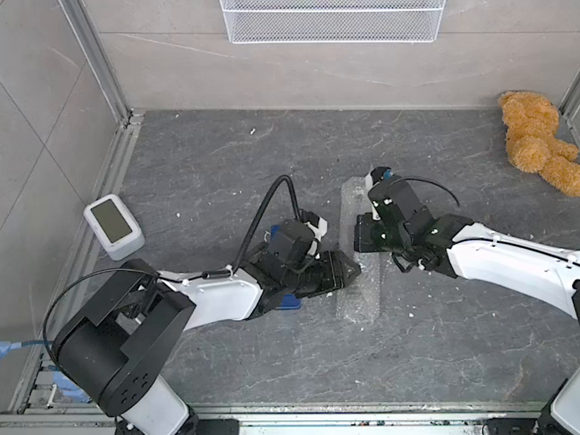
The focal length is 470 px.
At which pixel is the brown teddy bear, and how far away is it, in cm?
(531, 119), 110.3 cm
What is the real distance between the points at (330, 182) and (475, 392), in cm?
50.9
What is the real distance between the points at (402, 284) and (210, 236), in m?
0.415
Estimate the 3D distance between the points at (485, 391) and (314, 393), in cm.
29.6
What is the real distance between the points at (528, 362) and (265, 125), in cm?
77.8
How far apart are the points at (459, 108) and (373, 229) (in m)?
0.597
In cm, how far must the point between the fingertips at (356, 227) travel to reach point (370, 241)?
10.2
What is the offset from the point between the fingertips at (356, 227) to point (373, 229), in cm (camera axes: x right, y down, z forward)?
2.2, -1.4, -10.7
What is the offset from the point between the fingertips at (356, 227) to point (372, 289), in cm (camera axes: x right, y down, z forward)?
2.9, 11.2, -3.3
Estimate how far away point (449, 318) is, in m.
0.891
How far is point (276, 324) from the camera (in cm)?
88.2
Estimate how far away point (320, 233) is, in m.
0.865
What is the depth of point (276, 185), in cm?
76.4
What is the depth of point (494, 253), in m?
0.578
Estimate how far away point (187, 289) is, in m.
0.523
